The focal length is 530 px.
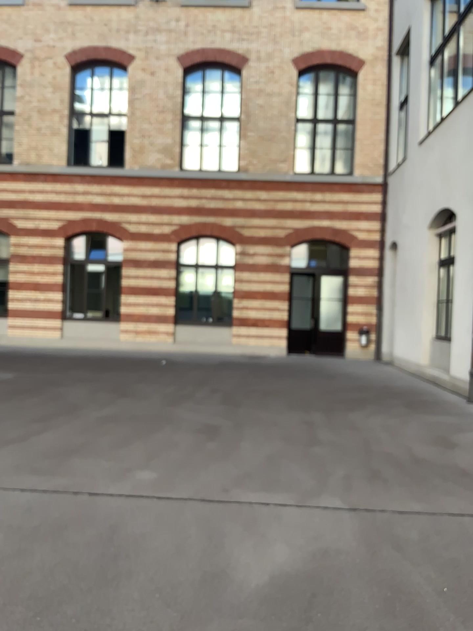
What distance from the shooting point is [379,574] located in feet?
8.95

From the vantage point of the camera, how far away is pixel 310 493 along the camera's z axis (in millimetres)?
3855

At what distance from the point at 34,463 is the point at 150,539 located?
1.57 meters

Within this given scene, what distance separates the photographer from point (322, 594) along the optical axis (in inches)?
99.8

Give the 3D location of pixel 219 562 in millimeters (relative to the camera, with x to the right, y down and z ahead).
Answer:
(-95, 1298, 2791)

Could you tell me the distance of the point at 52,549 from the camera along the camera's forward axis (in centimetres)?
284

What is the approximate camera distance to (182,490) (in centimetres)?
378

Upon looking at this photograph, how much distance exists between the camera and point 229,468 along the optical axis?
4.33 m

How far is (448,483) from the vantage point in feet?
13.7

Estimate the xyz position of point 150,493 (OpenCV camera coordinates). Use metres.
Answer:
(-0.60, 1.24, 3.69)

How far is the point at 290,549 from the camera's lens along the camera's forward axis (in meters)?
2.96

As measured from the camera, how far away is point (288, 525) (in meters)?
3.29

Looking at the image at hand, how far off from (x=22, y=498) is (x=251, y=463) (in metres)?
1.81

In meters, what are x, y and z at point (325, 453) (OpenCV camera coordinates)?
(0.79, 1.26, 4.81)
